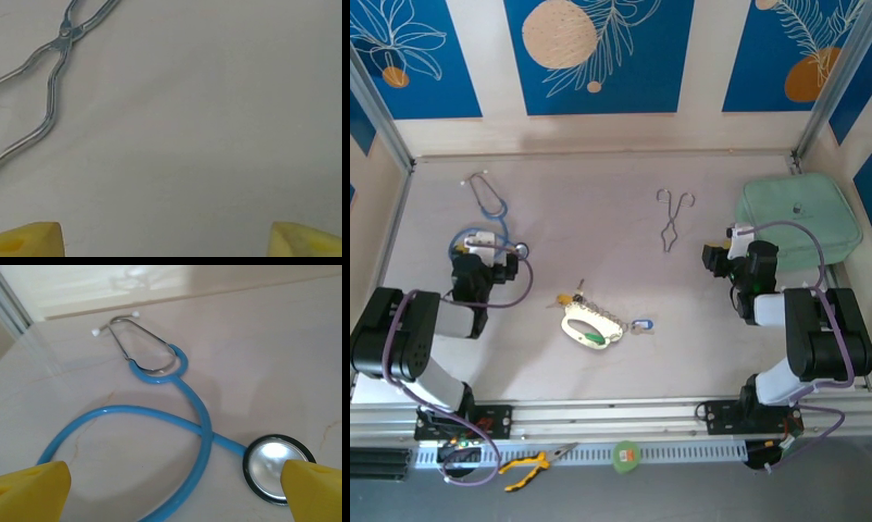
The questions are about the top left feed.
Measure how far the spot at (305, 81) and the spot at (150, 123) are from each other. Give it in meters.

0.070 m

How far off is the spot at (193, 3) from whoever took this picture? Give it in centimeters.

About 23.6 cm from the camera.

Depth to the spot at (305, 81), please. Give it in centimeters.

19.7 cm.

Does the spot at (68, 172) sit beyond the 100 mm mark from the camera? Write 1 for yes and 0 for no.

1

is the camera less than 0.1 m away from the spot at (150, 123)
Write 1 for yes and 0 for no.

0

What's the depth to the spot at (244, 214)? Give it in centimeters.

It's 16.9 cm away.

